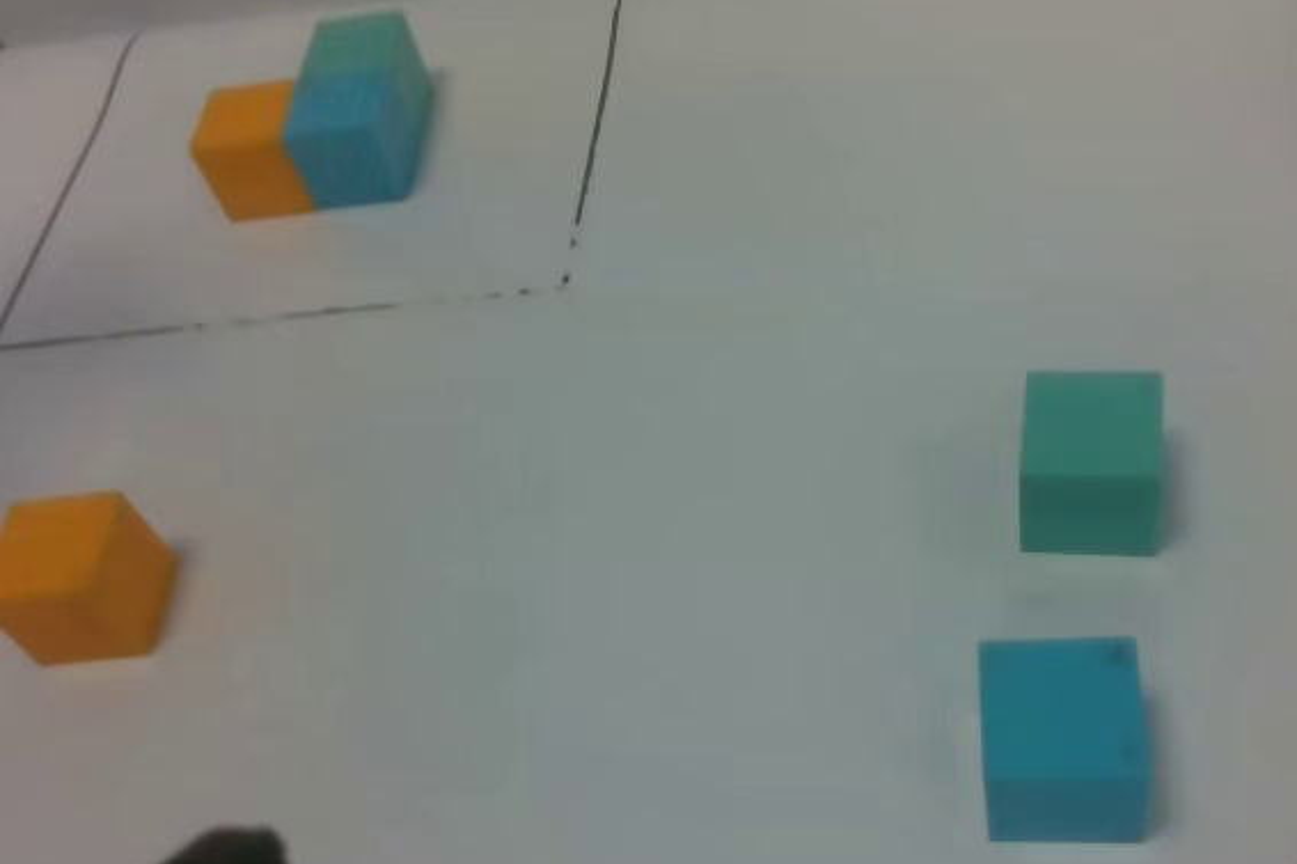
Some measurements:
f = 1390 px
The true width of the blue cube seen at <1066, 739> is four centimetres.
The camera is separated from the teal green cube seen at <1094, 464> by thirty-nine centimetres.
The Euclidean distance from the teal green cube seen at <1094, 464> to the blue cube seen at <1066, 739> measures nine centimetres.
